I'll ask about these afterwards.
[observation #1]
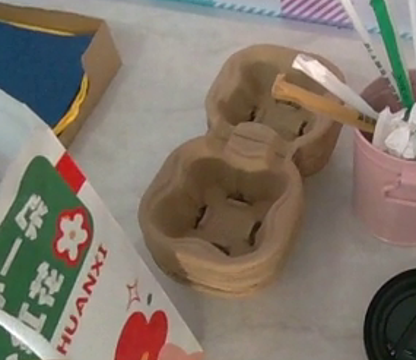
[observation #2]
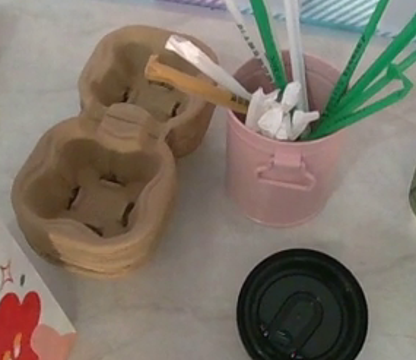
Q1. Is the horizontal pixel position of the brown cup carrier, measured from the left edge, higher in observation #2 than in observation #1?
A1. no

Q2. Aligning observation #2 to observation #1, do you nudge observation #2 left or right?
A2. right

